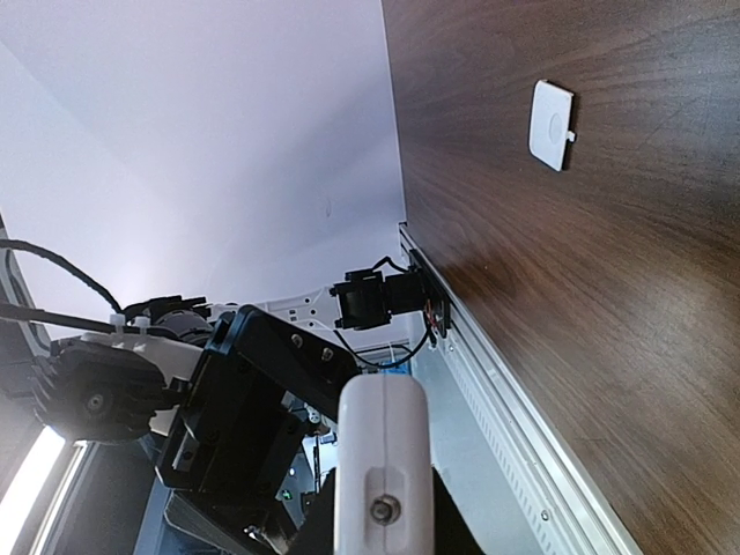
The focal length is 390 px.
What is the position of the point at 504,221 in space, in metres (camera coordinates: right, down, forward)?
(0.107, -0.044, 0.310)

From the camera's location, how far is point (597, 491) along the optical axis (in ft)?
0.67

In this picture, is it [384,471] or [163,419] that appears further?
[163,419]

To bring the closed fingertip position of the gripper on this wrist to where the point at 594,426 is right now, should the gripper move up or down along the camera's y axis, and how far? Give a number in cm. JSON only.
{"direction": "down", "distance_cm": 4.1}

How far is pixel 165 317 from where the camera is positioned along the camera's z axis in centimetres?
24.9

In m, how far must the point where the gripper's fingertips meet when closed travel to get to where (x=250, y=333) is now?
0.09

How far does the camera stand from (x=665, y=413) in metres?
0.14

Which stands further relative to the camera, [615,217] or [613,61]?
[615,217]

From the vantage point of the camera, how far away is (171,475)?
0.17m

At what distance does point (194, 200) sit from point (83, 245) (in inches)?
11.85

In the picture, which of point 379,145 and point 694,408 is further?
point 379,145

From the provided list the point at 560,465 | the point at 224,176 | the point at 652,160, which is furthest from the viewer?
the point at 224,176

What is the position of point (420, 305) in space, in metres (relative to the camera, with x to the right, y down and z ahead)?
(0.070, 0.048, 0.602)

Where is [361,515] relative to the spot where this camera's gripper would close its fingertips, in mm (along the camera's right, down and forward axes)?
(-4, -14, -34)

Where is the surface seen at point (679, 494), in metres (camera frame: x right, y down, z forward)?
(0.148, 0.107, 0.130)

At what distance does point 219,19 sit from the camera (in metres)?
0.58

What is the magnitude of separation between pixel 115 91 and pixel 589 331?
0.84m

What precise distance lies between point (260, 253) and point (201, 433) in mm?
630

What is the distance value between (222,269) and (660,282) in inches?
29.95

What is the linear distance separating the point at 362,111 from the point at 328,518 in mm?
702

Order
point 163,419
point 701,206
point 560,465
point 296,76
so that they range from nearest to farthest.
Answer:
point 701,206, point 163,419, point 560,465, point 296,76

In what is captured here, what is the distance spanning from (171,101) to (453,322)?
0.64m

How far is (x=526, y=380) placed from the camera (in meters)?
0.31

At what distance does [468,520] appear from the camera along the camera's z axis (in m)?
0.55

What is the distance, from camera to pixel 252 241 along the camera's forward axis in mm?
750

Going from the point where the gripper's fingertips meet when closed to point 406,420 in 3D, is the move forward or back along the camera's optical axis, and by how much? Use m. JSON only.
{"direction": "back", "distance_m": 0.023}

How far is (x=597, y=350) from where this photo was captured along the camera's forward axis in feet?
0.67
